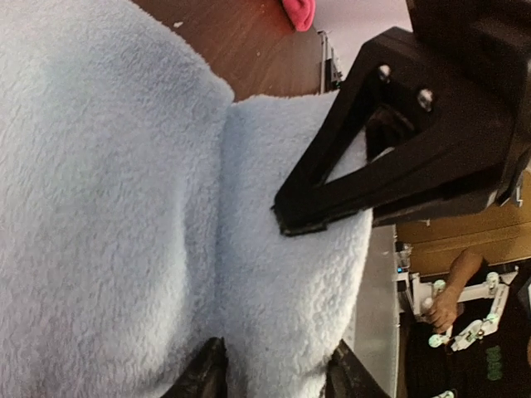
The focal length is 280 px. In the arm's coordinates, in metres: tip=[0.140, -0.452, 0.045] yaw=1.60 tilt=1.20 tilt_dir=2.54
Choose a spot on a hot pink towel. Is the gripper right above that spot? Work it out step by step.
Hot pink towel: pixel (301, 10)
Where the gripper would land: (236, 348)
Offset right in the picture ≈ 0.072 m
Offset up in the picture ≈ 0.374 m
Picture right, in the arm's axes = (cos(yaw), sin(yaw)) = (cos(1.60), sin(1.60)) = (-0.029, 1.000)
Picture up, in the arm's axes = (-sin(yaw), cos(yaw)) = (-1.000, -0.029)
Move = offset right × picture right + offset up × picture up = 0.072 × (-0.029, 1.000) + 0.374 × (-1.000, -0.029) = (-0.376, 0.061) m
New position = tip + move = (0.140, -0.452) + (-0.376, 0.061) = (-0.236, -0.391) m
Distance to move = √((-0.376)² + 0.061²) = 0.381 m
Lined up (within 0.02 m)? 0.381 ≥ 0.02, so no
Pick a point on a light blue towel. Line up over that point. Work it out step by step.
Light blue towel: pixel (143, 248)
Where the gripper would land: (236, 348)
Offset right in the picture ≈ -0.047 m
Offset up in the picture ≈ 0.031 m
Picture right, in the arm's axes = (cos(yaw), sin(yaw)) = (cos(1.60), sin(1.60)) = (-0.029, 1.000)
Picture up, in the arm's axes = (-sin(yaw), cos(yaw)) = (-1.000, -0.029)
Move = offset right × picture right + offset up × picture up = -0.047 × (-0.029, 1.000) + 0.031 × (-1.000, -0.029) = (-0.030, -0.048) m
New position = tip + move = (0.140, -0.452) + (-0.030, -0.048) = (0.110, -0.500) m
Distance to move = √((-0.030)² + (-0.048)²) = 0.057 m
Lined up before moving (within 0.02 m)? 0.057 ≥ 0.02, so no
